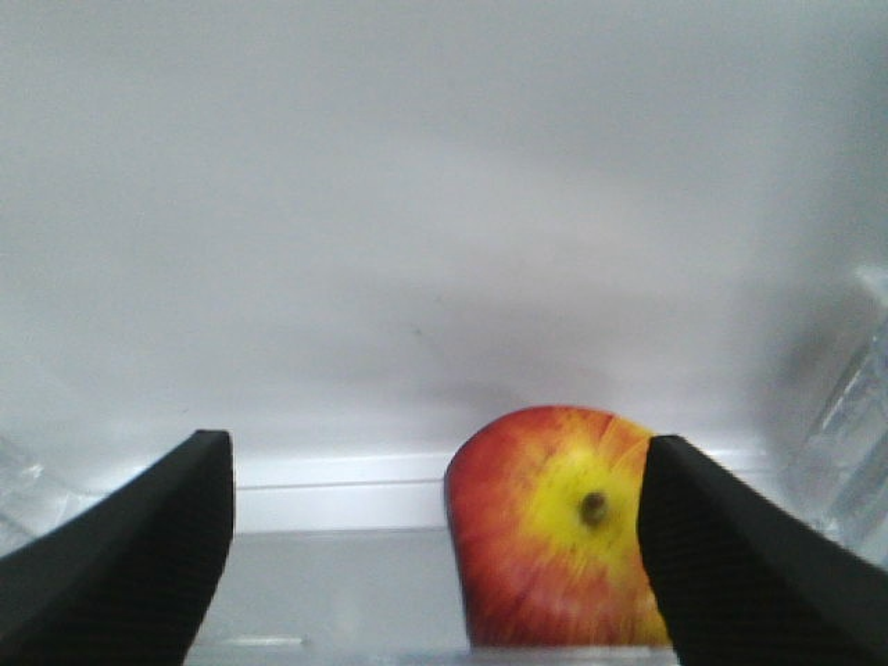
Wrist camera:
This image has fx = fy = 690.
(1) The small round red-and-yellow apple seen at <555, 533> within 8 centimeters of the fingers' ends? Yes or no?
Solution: Yes
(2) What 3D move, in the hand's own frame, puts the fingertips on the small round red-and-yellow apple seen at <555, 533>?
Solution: 2.6 centimeters to the right, then 3.9 centimeters down, then 3.5 centimeters forward
